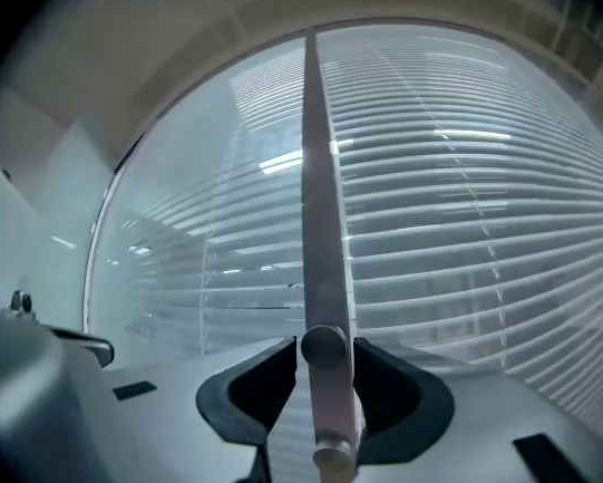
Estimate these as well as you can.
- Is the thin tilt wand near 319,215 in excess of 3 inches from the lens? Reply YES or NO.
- YES.
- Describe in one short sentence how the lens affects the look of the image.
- The wide-angle lens makes straight lines such as the blind slats look curved.
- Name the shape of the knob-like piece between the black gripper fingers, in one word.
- Round
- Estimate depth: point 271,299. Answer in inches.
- Approx. 6.2 inches.
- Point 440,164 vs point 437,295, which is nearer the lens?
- Point 437,295.
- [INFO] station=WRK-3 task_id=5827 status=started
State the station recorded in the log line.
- The station recorded is WRK-3.
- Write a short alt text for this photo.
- Gripper at a vertical bar before blinds
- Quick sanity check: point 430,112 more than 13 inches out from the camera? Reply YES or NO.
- NO.
